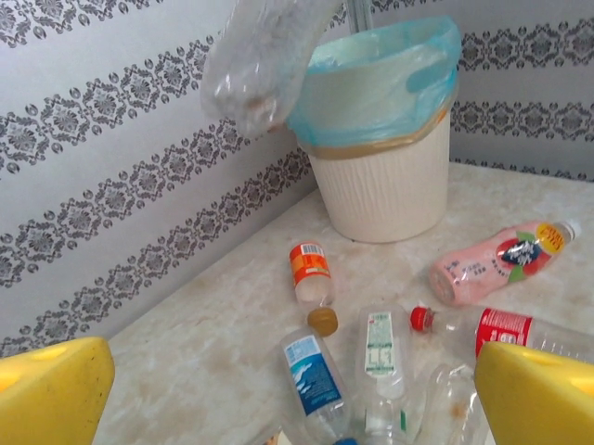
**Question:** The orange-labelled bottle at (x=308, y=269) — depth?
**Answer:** 0.537 m

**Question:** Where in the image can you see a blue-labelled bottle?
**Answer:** (x=315, y=376)

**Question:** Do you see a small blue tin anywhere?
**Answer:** no

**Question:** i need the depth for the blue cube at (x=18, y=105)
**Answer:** not in this picture

